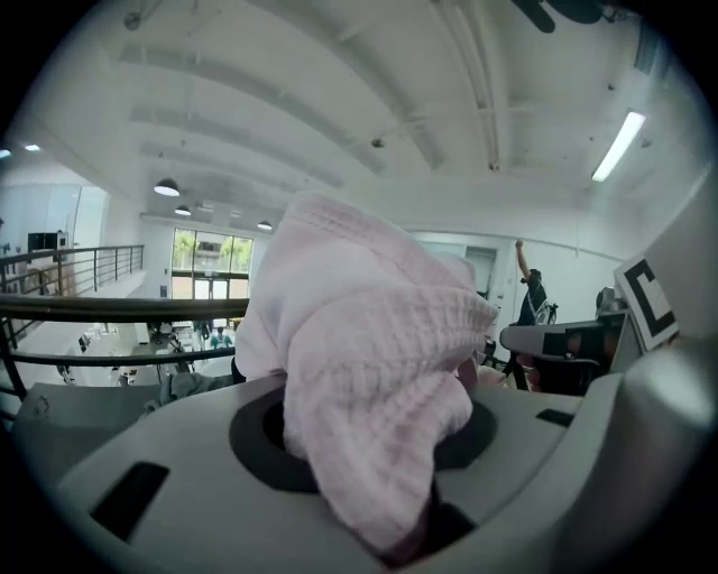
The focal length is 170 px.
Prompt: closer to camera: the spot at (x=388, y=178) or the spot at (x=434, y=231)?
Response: spot at (x=434, y=231)

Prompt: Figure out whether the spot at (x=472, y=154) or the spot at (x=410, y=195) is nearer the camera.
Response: spot at (x=472, y=154)

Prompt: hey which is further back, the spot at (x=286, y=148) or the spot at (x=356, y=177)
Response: spot at (x=356, y=177)

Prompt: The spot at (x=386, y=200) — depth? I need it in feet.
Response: 12.4

